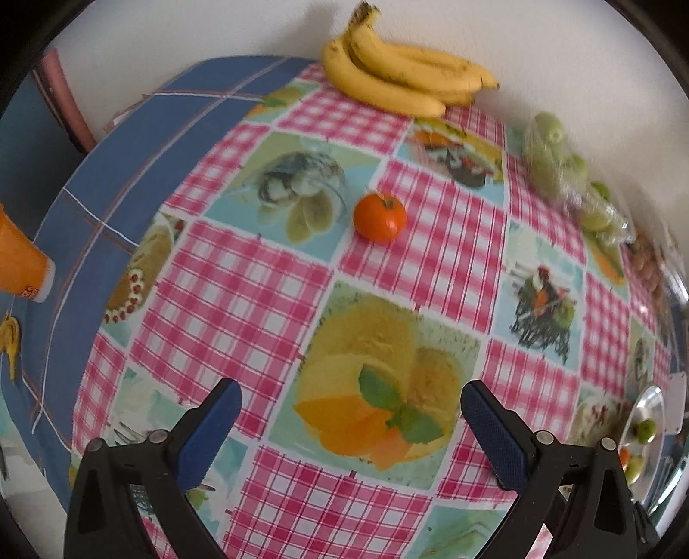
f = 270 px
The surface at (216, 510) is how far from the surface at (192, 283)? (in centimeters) 16.2 centimeters
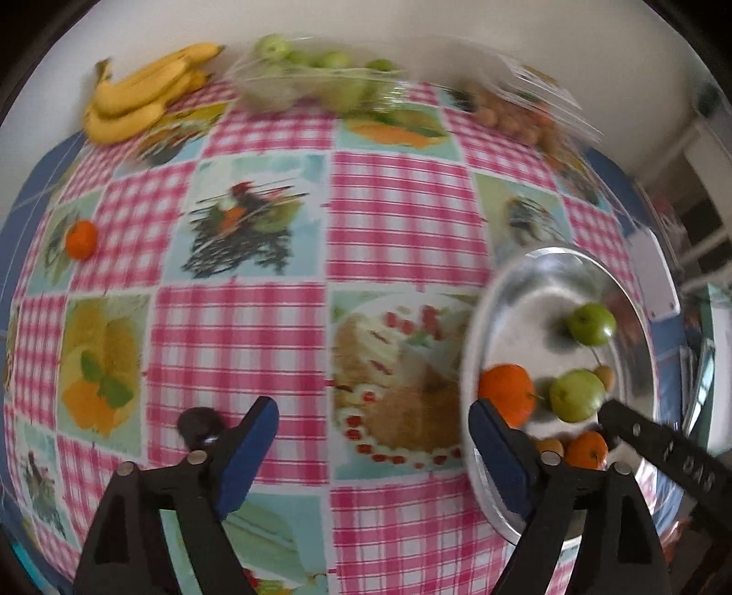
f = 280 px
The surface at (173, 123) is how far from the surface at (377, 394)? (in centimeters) 35.5 centimeters
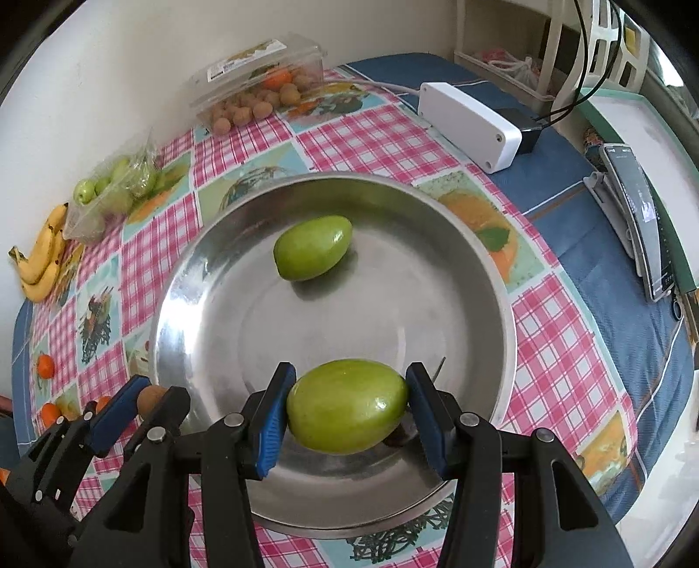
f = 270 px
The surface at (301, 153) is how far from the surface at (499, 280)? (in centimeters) 20.9 centimeters
